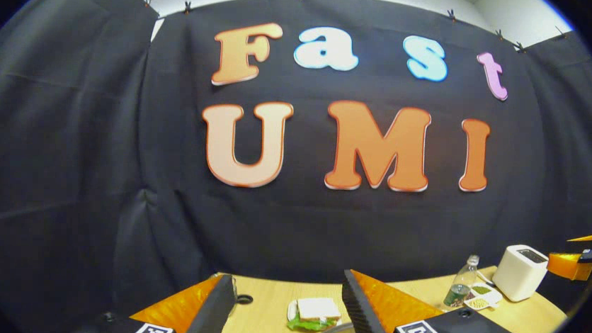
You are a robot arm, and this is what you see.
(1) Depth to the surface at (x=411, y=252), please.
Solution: 673 mm
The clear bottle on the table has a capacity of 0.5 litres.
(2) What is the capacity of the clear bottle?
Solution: The clear bottle has a capacity of 0.5 litres.
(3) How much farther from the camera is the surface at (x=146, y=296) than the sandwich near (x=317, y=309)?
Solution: 71 mm
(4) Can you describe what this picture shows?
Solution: A gripper with orange and black fingers faces a wooden table holding a sandwich, a bottle and a white appliance, in front of a black curtain decorated with colourful letters.
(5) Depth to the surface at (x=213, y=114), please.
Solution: 753 mm
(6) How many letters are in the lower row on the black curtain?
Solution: Three
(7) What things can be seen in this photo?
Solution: Letter cutouts, black curtain, table, sandwich, bottle, white appliance, gripper fingers
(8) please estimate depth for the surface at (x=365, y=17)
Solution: 727 mm
